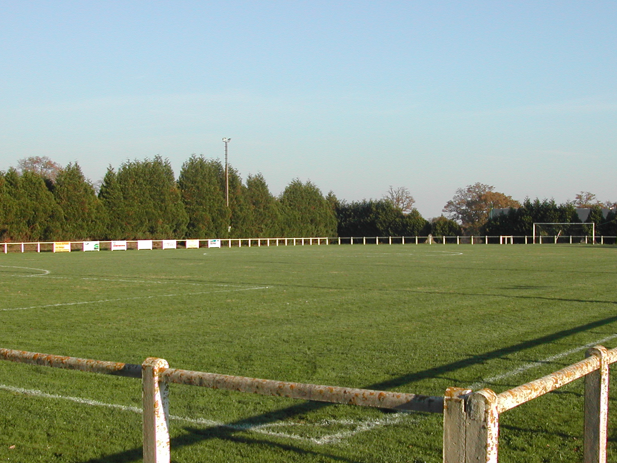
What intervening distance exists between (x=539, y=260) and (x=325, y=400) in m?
35.5

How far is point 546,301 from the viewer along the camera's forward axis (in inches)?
645

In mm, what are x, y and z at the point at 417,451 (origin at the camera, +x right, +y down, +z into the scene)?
(843, 1702, 5521)

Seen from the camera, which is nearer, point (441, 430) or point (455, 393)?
point (455, 393)

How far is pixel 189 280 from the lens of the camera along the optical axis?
2398 cm

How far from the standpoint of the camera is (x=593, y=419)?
14.8ft

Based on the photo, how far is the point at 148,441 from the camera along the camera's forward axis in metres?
4.20

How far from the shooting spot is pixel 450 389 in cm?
353

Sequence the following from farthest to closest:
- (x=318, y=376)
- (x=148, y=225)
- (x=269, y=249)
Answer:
(x=148, y=225)
(x=269, y=249)
(x=318, y=376)

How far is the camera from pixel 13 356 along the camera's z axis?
5048mm

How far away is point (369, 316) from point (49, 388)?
24.3ft

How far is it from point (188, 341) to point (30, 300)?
8126 mm

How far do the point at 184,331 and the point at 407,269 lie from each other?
17964 mm

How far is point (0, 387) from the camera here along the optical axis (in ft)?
25.3

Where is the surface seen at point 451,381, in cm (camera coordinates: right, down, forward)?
(157, 165, 787)

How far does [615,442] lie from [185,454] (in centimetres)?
342

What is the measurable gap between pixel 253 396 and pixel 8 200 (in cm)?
5852

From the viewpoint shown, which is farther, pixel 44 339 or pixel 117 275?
pixel 117 275

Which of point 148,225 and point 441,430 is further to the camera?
point 148,225

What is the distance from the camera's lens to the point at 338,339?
437 inches

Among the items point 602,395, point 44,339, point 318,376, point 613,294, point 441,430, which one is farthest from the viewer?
point 613,294

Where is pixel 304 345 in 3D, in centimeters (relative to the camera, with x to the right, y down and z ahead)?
(-6, 167, 1049)

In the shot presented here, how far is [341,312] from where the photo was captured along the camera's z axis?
573 inches
